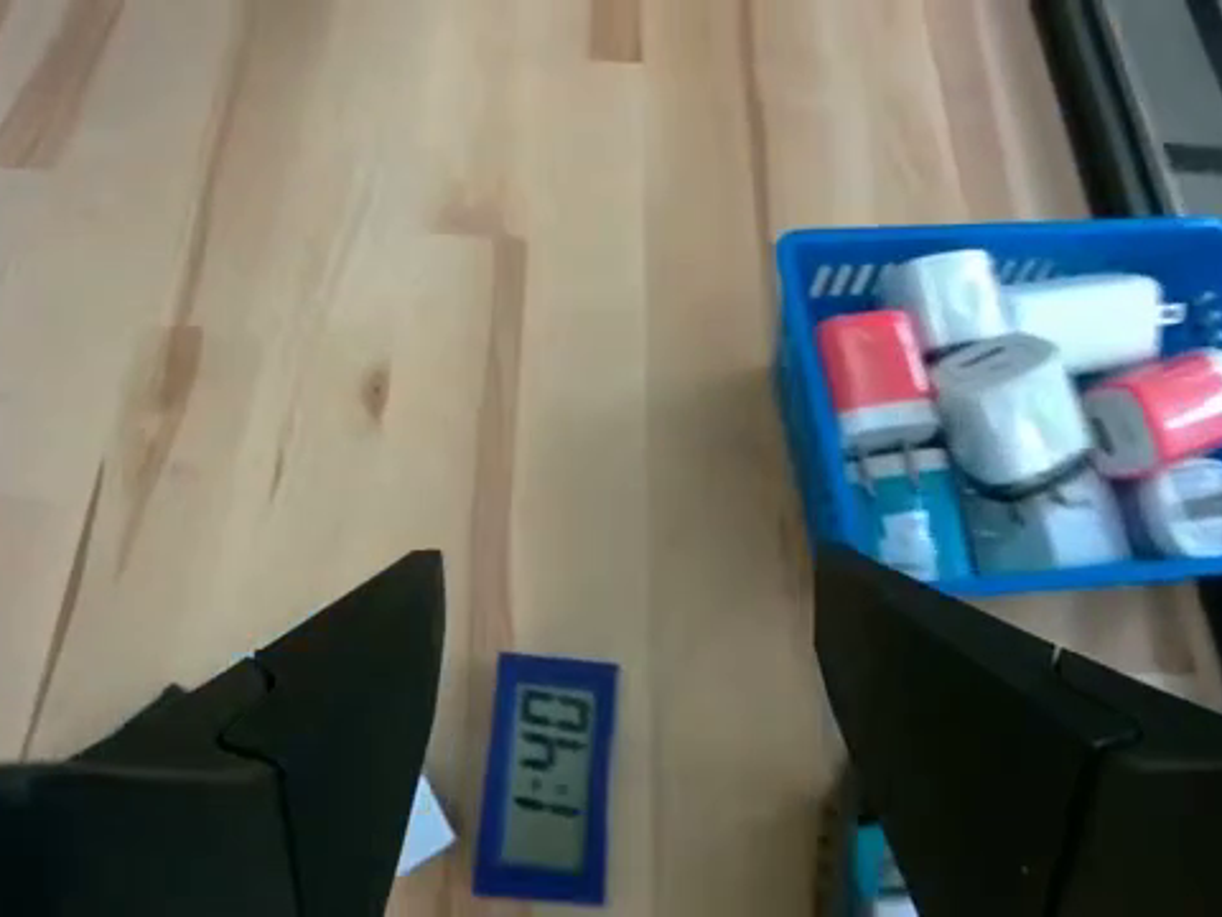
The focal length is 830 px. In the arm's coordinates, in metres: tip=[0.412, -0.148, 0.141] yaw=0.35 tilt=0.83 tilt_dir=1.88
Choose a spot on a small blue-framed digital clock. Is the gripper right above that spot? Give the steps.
Small blue-framed digital clock: pixel (540, 831)
Spot straight below the gripper: (585, 741)
Offset right in the picture ≈ -0.012 m
Offset up in the picture ≈ -0.022 m
Picture right, in the arm's axes = (cos(yaw), sin(yaw)) = (cos(0.35), sin(0.35)) = (0.939, 0.343)
Picture up, in the arm's axes = (-sin(yaw), cos(yaw)) = (-0.343, 0.939)
Move = offset right * picture right + offset up * picture up = -0.012 * (0.939, 0.343) + (-0.022) * (-0.343, 0.939) = (-0.004, -0.025) m
New position = tip + move = (0.412, -0.148) + (-0.004, -0.025) = (0.408, -0.173) m
Length of the move = sqrt((-0.004)^2 + (-0.025)^2) = 0.025 m
Lined up (within 0.02 m)? 0.025 >= 0.02, so no
